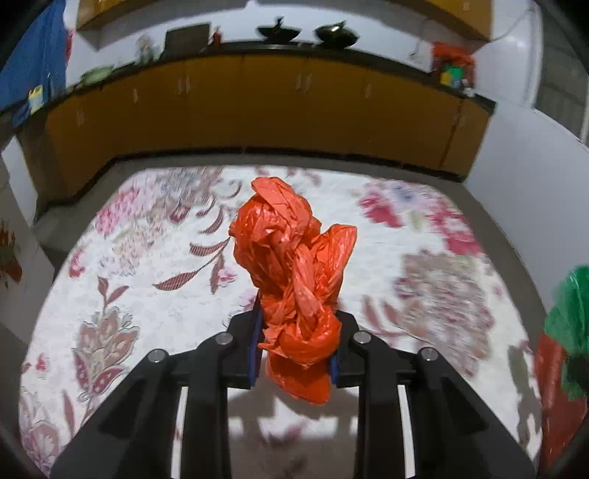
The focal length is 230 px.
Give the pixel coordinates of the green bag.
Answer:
(570, 306)

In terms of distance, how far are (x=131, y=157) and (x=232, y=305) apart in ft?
6.25

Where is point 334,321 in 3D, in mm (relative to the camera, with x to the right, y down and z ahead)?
(15, 29, 76)

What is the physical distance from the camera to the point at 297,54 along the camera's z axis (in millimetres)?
987

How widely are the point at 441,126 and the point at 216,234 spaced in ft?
5.80

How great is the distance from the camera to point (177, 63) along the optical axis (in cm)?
94.8

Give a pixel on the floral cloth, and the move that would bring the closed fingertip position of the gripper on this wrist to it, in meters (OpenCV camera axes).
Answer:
[147, 295], offset (-0.125, 0.012, 0.030)

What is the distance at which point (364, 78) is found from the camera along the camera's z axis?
1.08 meters

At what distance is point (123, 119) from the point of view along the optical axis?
1138 mm

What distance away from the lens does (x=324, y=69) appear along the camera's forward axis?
1054mm

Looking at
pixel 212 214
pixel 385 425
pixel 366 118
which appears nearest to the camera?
pixel 385 425

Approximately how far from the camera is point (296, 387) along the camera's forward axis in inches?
3.19

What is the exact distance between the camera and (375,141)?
1.40 meters

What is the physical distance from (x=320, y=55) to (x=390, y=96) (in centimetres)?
51.7

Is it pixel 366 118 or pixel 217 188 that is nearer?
pixel 217 188

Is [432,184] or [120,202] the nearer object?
[120,202]

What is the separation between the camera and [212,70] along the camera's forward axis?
1.02 m

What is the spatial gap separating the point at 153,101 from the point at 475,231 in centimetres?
229.5

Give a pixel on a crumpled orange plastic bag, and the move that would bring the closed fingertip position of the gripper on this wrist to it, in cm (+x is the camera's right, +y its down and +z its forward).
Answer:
(294, 265), offset (0.1, -2.6, -4.9)

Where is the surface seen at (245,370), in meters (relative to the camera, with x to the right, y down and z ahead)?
(-0.015, 0.042, 0.063)
